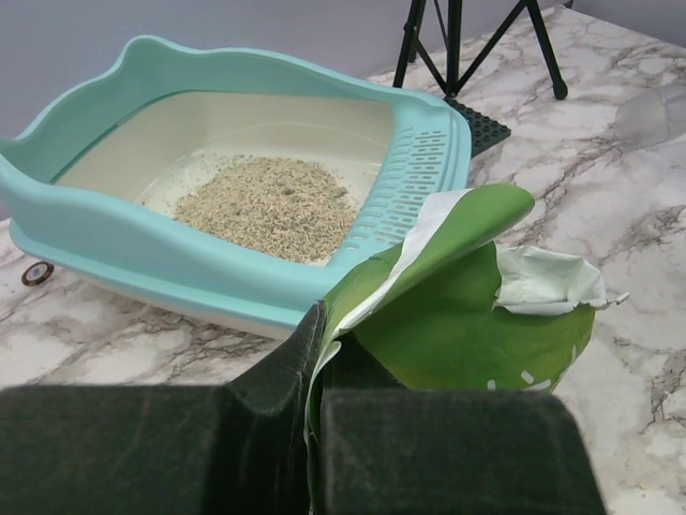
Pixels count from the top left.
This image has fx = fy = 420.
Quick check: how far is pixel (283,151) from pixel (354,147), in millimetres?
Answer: 113 millimetres
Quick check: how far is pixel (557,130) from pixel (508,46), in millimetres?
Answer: 264 millimetres
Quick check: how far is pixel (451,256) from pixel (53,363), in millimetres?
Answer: 491 millimetres
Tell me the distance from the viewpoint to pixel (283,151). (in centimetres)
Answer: 61.4 centimetres
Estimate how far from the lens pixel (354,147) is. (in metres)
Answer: 0.567 metres
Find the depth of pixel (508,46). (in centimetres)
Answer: 74.0 centimetres
